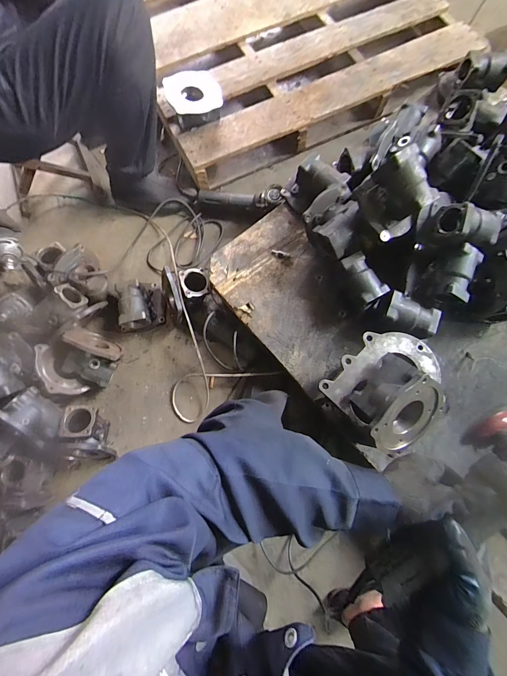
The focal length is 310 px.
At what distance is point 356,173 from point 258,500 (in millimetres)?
828

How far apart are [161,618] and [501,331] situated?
100.4 cm

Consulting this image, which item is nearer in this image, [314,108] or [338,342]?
[338,342]

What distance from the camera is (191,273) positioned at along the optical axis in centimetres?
85.0

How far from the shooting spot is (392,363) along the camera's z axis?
0.60 meters

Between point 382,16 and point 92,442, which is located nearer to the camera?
point 92,442

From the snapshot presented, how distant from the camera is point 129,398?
892 mm

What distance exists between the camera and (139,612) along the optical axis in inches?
7.37

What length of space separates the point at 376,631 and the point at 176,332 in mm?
820

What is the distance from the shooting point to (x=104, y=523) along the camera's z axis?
224 mm

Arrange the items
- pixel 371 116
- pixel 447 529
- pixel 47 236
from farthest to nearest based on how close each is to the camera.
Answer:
1. pixel 371 116
2. pixel 47 236
3. pixel 447 529

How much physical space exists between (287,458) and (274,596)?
707mm

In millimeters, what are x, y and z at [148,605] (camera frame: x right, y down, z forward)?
(-67, 170, 195)

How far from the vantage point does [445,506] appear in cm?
36.3

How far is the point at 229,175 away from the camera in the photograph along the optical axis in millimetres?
1065

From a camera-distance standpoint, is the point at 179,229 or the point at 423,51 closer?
the point at 179,229

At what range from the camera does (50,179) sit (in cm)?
105.3

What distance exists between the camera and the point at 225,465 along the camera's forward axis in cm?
32.5

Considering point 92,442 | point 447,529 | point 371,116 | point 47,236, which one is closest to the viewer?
point 447,529

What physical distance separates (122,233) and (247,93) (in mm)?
654

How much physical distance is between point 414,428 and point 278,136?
0.94 m

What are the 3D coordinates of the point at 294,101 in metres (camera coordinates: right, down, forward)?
(0.137, -0.788, 1.022)

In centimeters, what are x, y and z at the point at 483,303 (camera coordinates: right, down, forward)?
(60.7, -9.1, 81.3)
